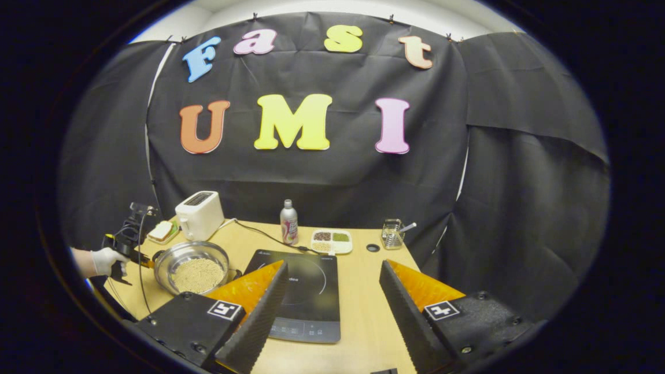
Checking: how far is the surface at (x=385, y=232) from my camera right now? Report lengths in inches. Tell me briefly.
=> Around 27.3 inches.
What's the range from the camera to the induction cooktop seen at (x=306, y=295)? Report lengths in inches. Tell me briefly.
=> Depth: 15.4 inches.
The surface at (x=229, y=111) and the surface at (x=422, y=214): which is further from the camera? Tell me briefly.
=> The surface at (x=422, y=214), by depth.
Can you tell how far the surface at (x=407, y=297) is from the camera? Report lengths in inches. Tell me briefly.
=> It's roughly 3.3 inches from the lens.
